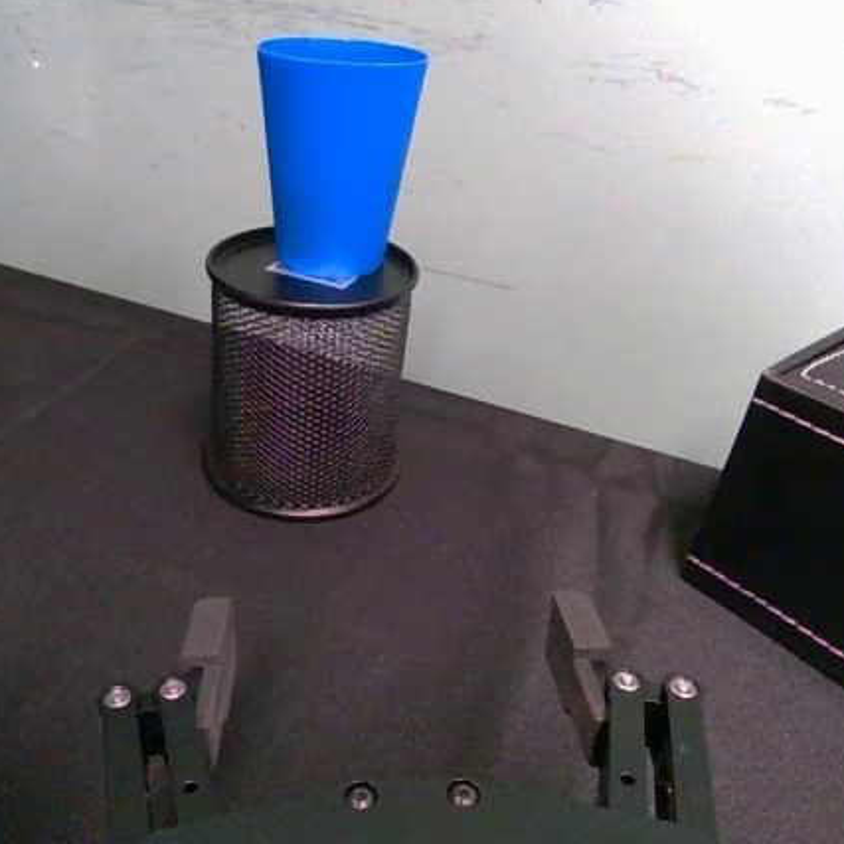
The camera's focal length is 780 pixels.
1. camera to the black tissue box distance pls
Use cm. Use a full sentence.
The distance between the camera and the black tissue box comes out to 25.4 centimeters.
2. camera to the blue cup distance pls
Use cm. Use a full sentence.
The distance between the camera and the blue cup comes out to 25.5 centimeters.
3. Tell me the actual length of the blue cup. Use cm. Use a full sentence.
Judging from the image, the blue cup is about 9.2 centimeters long.
